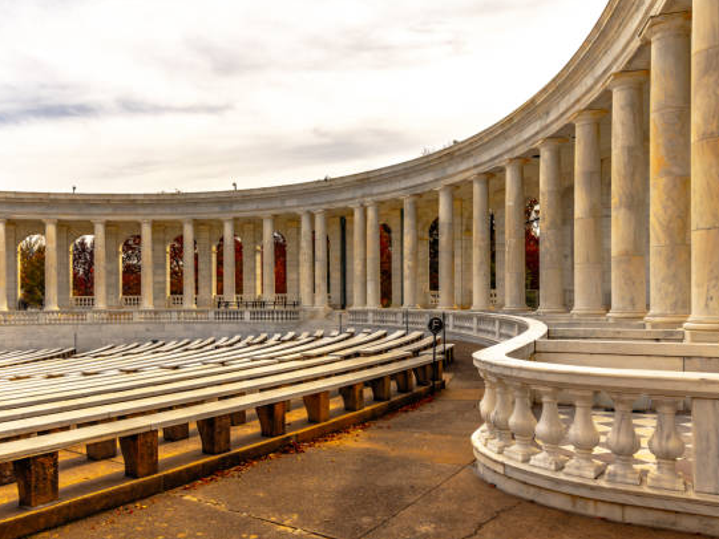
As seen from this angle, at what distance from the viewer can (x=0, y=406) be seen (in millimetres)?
10826

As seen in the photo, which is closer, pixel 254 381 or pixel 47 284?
pixel 254 381

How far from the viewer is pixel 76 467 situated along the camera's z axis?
1016cm

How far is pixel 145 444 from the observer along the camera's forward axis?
9.54 m

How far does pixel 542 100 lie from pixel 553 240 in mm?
8978

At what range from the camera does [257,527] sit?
7985 mm

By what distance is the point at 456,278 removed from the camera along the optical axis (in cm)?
6636

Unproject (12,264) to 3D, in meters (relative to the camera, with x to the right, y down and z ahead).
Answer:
(-44.14, -0.59, 72.71)

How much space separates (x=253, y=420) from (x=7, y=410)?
5983 millimetres

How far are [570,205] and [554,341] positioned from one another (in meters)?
45.0

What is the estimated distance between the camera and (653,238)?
76.2ft

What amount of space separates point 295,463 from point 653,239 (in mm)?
18447

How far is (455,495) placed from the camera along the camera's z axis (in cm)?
896

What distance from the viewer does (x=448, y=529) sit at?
769cm

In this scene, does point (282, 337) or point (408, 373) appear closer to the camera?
point (408, 373)

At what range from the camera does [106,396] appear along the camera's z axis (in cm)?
1162

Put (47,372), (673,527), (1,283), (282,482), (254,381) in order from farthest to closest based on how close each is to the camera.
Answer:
(1,283)
(47,372)
(254,381)
(282,482)
(673,527)

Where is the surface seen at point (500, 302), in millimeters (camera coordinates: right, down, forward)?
(13881, 3215, 57313)

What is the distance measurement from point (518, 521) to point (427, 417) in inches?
297

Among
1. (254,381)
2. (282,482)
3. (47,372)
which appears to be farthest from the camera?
(47,372)

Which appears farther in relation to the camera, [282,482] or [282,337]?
[282,337]

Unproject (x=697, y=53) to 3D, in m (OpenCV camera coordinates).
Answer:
(10.28, -6.58, 17.82)

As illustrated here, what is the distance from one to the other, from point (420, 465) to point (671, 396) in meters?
4.81
